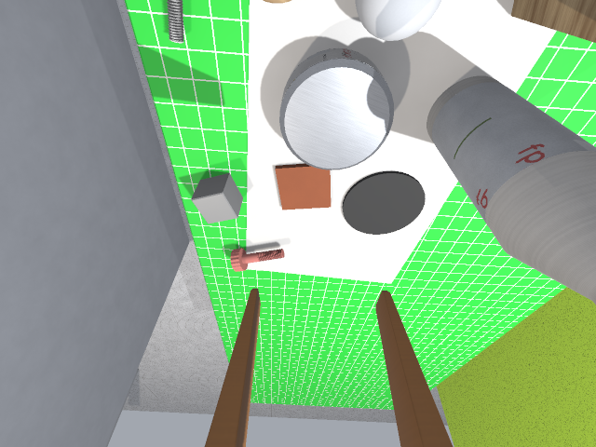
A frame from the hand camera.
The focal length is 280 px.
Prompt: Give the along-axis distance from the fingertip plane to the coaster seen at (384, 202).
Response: 162 millimeters along the approach axis.

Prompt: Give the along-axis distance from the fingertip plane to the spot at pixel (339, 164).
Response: 133 millimeters along the approach axis.

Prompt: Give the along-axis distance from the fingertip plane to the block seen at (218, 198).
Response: 136 millimeters along the approach axis.

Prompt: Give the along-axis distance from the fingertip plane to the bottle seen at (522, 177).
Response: 51 millimeters along the approach axis.

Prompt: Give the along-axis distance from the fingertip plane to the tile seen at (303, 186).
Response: 162 millimeters along the approach axis.

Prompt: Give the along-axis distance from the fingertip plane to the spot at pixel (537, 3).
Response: 142 millimeters along the approach axis.

